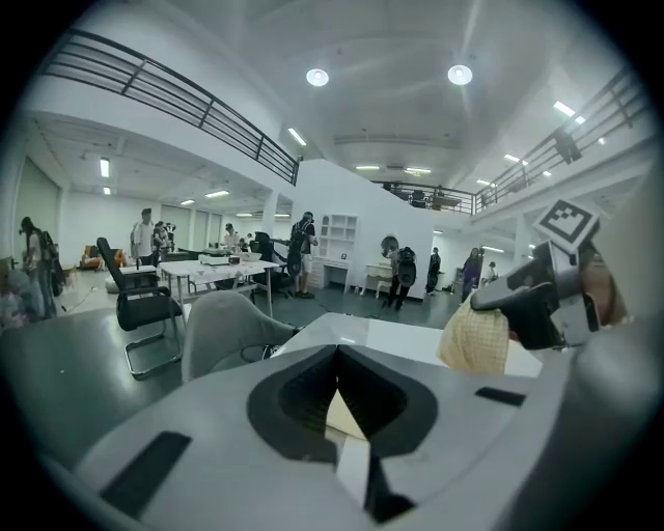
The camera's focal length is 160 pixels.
Query: Measure how much further back point [261, 175] is relative to point [300, 323]. Round it. Spell it out.
Result: four feet
Query: Give me the range from the camera to point [332, 177]. Round it. Spell it out.
Result: thirteen feet
Query: Along the viewing direction, how far away is point [475, 217]? Round it. Spell it out.
Result: twelve feet
Query: Which would the camera see as farther away: point [305, 260] or point [415, 177]?
Result: point [415, 177]
Query: What's the depth to point [280, 250]? Round it. Spell it out.
Result: eleven feet
Query: I need the actual distance from point [332, 177] to point [300, 323], not the on-screen one. Round it. Spell it out.
Result: thirteen feet
Query: If you stretched a string from point [415, 177] straight to point [261, 175], how long would it be? Round it. Spell it out.
Result: twenty-five feet
